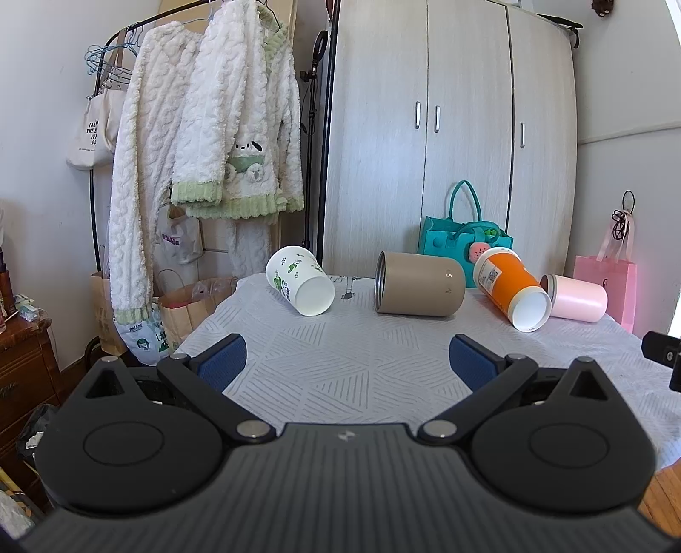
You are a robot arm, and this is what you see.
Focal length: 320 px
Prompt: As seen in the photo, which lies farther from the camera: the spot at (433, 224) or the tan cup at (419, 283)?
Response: spot at (433, 224)

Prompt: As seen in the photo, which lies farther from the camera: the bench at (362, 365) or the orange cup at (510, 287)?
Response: orange cup

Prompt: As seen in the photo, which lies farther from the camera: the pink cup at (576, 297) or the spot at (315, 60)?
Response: spot at (315, 60)

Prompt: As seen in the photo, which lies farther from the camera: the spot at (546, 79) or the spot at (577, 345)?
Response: spot at (546, 79)

